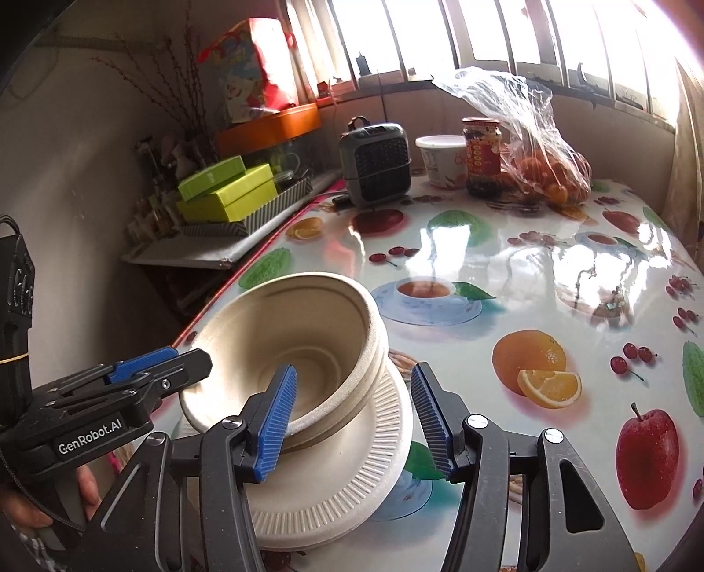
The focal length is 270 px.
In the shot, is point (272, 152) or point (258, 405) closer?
point (258, 405)

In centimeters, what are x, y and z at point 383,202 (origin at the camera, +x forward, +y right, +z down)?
(44.3, 5.5, -16.5)

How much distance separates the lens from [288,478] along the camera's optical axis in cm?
13.4

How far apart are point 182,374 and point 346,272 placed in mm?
223

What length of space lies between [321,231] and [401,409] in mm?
324

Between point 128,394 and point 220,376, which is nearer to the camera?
point 128,394

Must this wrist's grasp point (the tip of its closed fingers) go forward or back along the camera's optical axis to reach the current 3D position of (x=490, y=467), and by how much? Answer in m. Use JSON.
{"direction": "back", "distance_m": 0.075}

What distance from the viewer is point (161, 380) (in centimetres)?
10.9

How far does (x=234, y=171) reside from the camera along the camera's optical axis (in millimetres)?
483

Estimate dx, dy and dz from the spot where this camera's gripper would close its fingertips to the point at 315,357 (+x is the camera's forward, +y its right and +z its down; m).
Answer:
(0.056, -0.026, 0.005)

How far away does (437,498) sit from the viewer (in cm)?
12.4

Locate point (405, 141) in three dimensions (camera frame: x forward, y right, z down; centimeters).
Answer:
(38.1, 8.8, -25.4)

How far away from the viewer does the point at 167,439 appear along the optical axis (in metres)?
0.063

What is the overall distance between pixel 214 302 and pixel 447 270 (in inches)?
11.89

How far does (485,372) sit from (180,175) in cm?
103.7

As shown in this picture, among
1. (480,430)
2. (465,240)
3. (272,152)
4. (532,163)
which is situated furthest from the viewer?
(272,152)

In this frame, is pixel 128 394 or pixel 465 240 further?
pixel 465 240

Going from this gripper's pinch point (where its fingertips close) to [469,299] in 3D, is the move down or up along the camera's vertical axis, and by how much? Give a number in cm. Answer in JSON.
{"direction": "up", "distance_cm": 3.6}

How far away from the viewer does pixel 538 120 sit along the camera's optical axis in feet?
1.086

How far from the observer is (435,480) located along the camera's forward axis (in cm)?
13.3

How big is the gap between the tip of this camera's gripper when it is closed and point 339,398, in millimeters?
19

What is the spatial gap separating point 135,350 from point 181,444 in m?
1.123

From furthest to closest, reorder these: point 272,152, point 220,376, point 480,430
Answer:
point 272,152 > point 220,376 > point 480,430

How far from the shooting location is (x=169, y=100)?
59.9 cm

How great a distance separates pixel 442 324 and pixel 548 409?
0.116 meters

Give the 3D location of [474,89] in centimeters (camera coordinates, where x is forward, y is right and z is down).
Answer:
(34.5, 22.4, -38.0)

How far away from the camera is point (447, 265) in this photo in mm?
282
